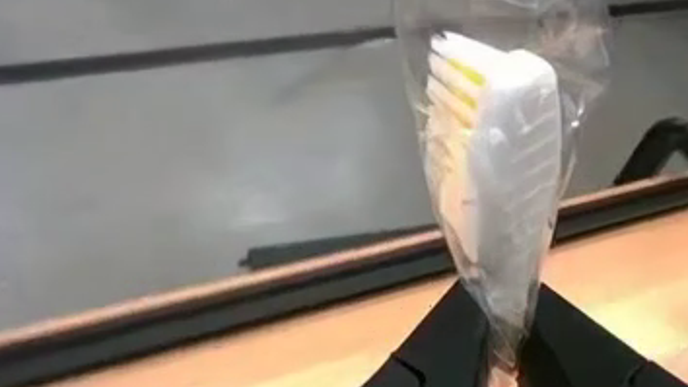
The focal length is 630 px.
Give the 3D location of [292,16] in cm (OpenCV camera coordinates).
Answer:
(-15.2, -55.0, 200.1)

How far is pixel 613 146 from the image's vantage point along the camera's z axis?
5.945 feet

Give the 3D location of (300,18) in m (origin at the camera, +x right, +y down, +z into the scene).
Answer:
(-0.129, -0.546, 2.008)

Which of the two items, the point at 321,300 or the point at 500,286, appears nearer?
the point at 500,286

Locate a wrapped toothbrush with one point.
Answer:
[494,162]

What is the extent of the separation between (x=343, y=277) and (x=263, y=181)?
47.13 inches

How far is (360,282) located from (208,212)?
114.4 cm

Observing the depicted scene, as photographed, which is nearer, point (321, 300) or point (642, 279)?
point (321, 300)

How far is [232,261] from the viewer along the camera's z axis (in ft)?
4.631

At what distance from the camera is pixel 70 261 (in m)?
1.374

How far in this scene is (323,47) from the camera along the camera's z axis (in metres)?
1.929

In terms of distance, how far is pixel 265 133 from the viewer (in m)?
1.671

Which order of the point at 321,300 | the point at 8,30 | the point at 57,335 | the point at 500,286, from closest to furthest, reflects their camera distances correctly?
the point at 500,286 → the point at 57,335 → the point at 321,300 → the point at 8,30

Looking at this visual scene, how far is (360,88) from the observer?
182.8cm

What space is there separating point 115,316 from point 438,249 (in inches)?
7.47

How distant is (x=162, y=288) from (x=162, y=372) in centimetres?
104.3

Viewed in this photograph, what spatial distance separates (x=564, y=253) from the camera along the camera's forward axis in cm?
43.0

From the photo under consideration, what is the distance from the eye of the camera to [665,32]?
2278mm
